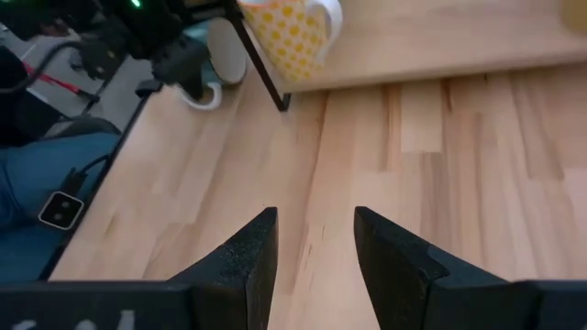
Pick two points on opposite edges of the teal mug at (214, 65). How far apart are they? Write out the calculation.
Actual size ≈ 12.8 cm
Edges: (213, 109), (216, 19)
Apparent size = √((216 − 213)² + (109 − 19)²) = 90 px
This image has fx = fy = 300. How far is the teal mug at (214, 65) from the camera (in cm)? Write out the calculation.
Depth = focal length × actual size ÷ apparent size = 300 × 12.8 ÷ 90 = 42.7 cm
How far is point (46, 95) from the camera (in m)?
2.37
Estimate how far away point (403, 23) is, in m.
0.36
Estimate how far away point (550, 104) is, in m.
0.30
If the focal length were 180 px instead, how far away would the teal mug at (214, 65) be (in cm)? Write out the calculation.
Depth = focal length × actual size ÷ apparent size = 180 × 12.8 ÷ 90 = 25.6 cm
